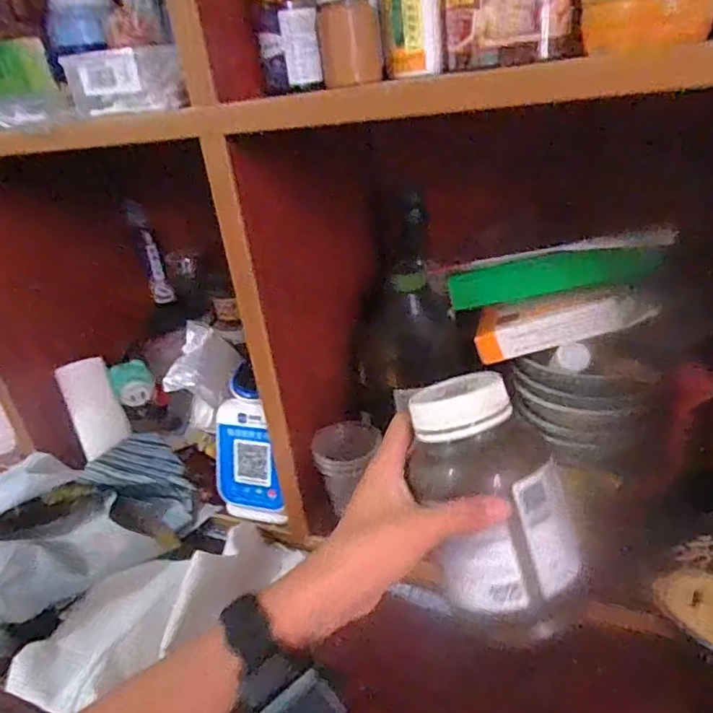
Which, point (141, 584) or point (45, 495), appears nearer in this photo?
point (141, 584)

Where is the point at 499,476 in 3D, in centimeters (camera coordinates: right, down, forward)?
(9.2, 7.7, 36.0)

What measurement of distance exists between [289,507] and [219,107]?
0.355 metres

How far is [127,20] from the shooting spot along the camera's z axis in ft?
1.806

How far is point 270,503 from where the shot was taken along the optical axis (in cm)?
56.2

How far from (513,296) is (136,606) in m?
0.458

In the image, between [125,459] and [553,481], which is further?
[125,459]

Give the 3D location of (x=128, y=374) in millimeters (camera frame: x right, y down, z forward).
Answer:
(-293, 24, 721)

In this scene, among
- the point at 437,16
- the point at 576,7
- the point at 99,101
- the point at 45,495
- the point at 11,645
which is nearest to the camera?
the point at 576,7

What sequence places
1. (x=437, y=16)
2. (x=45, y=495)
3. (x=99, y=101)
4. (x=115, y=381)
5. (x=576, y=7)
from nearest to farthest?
(x=576, y=7) → (x=437, y=16) → (x=99, y=101) → (x=45, y=495) → (x=115, y=381)

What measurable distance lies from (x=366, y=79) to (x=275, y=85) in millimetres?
67

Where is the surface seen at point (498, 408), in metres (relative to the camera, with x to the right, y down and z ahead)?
(0.093, 0.034, 0.366)

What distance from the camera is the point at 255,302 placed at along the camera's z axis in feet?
1.450

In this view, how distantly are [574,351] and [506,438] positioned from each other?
17.6 centimetres

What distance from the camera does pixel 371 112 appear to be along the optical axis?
375mm

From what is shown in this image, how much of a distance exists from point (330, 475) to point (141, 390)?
12.68 inches

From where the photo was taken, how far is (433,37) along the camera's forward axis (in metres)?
0.369

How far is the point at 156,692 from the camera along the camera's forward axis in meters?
0.326

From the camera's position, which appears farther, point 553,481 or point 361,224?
point 361,224

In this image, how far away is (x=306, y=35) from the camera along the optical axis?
15.47 inches

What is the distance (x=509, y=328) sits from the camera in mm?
509

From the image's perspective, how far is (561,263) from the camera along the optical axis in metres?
0.532

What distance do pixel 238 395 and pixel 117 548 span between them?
194 mm
